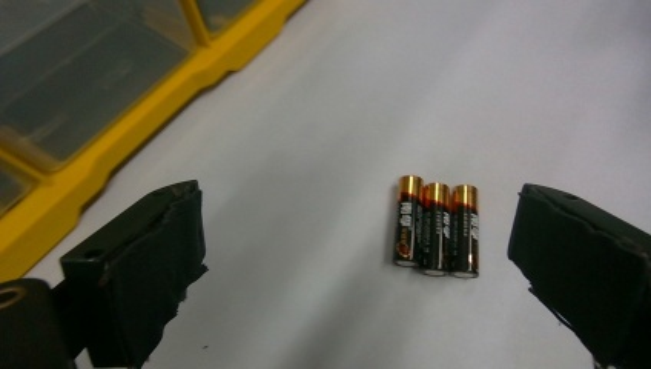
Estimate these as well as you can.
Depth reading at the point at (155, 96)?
7.9 inches
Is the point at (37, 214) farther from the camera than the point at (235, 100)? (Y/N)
N
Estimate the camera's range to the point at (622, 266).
2.4 inches
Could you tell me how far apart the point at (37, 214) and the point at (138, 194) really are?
1.9 inches
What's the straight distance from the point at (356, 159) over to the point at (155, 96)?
5.0 inches
